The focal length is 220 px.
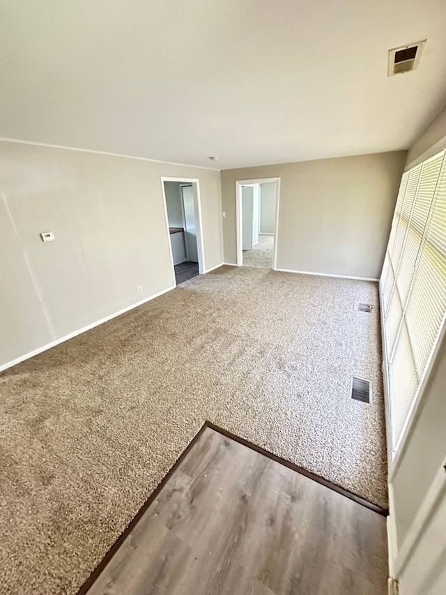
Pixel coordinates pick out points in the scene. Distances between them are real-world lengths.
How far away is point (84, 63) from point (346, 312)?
3.63 meters

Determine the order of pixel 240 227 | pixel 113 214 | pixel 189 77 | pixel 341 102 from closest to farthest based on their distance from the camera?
pixel 189 77, pixel 341 102, pixel 113 214, pixel 240 227

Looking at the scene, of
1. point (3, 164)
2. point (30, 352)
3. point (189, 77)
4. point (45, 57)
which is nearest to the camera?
point (45, 57)

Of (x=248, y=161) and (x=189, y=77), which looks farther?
(x=248, y=161)

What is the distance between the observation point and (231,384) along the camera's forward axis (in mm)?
2129

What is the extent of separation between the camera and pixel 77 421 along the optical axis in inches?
71.7

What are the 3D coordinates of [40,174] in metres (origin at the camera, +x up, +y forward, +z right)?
(1.35, 2.46, -2.00)

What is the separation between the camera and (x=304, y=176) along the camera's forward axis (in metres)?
4.41

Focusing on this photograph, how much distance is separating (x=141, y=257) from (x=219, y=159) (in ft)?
7.01

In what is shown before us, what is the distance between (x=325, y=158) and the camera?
4141 millimetres

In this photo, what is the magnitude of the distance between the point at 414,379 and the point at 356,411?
68cm

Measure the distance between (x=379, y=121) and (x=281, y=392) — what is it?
107 inches

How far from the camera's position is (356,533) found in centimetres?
116

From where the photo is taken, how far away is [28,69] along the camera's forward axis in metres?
1.09

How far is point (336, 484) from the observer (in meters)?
1.36

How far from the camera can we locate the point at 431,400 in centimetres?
102

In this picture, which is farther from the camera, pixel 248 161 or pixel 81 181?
pixel 248 161

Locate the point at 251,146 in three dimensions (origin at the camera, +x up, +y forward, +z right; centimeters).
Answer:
(200, 297, 38)

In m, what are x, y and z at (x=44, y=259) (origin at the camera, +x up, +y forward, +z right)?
(0.45, 2.62, -2.09)

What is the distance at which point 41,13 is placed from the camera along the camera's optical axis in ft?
2.61

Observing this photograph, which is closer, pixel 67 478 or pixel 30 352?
pixel 67 478

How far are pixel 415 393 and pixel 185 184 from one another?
237 inches

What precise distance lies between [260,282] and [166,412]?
10.9 feet
